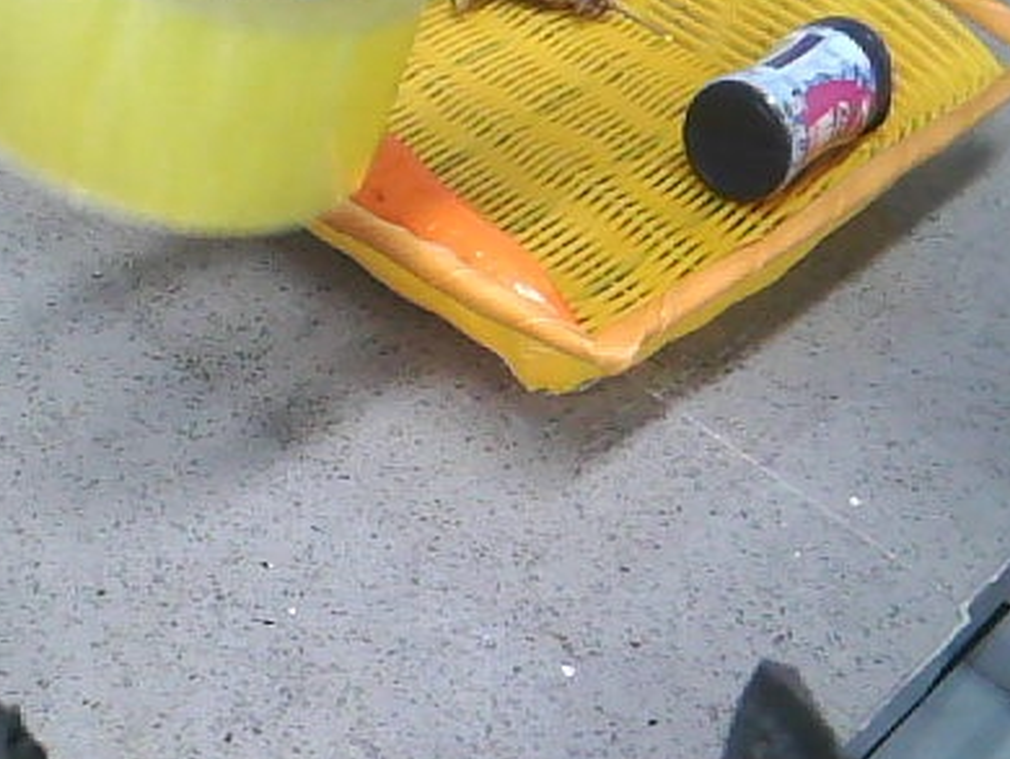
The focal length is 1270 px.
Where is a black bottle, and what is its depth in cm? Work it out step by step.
Position in the image: (785, 110)
Edge pixels: (695, 167), (890, 50)
Span in the image = sqrt((890 - 695)^2 + (167 - 50)^2) = 227 px
Actual span ≈ 8.7 cm
Depth = focal length * actual span / span in the image = 1270 * 8.7 / 227 = 48.7 cm
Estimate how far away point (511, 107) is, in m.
0.536
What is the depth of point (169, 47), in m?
0.255
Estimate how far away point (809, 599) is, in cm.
37.9
